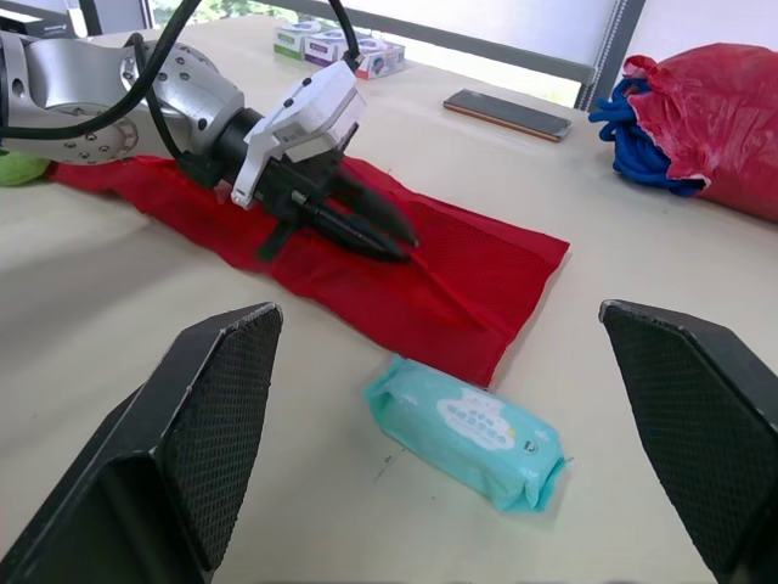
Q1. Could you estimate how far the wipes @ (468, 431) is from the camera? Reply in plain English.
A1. Along the camera's viewing axis, the wipes @ (468, 431) is 22.4 centimeters out.

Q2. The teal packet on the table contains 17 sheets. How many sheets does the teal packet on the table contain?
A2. The teal packet contains 17 sheets.

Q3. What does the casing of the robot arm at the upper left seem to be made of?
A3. Silver-coloured metal

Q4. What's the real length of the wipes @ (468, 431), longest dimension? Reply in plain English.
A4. Lengthwise, the wipes @ (468, 431) comes in at around 9.8 centimeters.

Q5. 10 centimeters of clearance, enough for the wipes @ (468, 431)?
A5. yes

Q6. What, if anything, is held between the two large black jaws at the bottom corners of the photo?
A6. Nothing is held between them; the jaws are wide open.

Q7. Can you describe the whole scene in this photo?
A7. A robot arm with a dark gripper reaches over a red cloth item on a pale table, while two black jaws frame the view from the bottom corners. A teal soft packet lies in front of the cloth, and a phone and some small boxes sit farther back. On the right is a red bag with something blue at its opening.

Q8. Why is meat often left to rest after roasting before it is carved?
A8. Resting helps the meat keep more of its juices when it is cut.

